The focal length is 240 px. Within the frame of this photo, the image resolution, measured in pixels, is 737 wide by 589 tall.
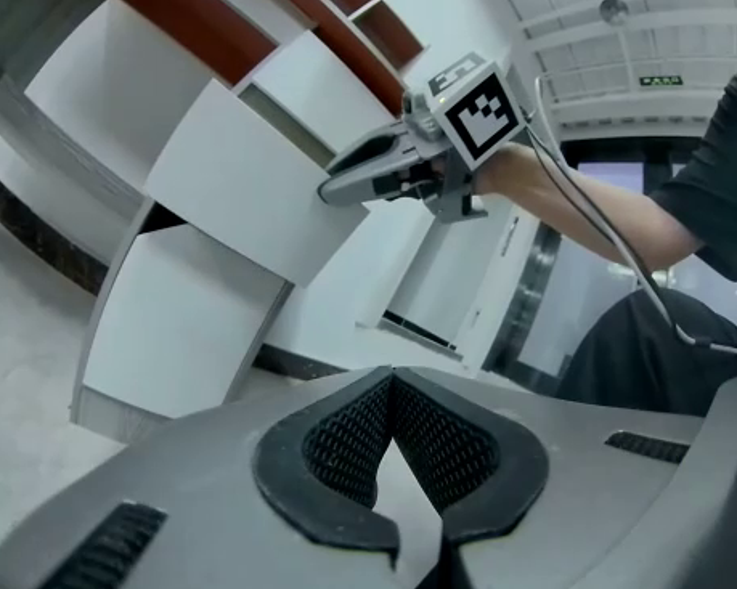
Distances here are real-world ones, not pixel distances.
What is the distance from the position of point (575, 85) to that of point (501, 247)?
1.735 metres

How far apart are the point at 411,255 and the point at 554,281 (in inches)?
53.38

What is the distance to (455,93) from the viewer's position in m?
0.126

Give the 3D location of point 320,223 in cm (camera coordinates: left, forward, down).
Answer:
(5.1, 24.4, -7.3)

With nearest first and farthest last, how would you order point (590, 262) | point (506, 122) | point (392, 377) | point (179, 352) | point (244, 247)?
point (392, 377) → point (506, 122) → point (244, 247) → point (179, 352) → point (590, 262)

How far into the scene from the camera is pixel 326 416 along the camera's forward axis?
72 mm

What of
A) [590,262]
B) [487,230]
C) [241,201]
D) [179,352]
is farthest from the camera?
[487,230]

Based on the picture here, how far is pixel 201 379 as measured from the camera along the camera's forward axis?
12.72 inches

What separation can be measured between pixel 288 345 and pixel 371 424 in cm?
79.0

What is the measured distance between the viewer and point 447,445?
7.5cm

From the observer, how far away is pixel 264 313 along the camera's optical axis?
342mm

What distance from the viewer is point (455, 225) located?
212.5cm

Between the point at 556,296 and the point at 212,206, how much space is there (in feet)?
6.706

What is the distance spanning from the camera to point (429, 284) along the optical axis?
2.121 meters

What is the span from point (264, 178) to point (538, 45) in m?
2.436

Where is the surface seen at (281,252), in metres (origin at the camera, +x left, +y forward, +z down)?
(0.094, 0.252, -0.043)

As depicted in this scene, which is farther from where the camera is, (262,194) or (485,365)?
(485,365)

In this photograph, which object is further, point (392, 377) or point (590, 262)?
point (590, 262)

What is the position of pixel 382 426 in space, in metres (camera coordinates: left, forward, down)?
(-0.006, 0.106, 0.060)

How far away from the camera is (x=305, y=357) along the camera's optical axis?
34.21 inches

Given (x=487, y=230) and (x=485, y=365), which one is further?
(x=487, y=230)

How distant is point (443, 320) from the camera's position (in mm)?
1986

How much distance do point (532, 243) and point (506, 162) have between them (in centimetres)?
183.6
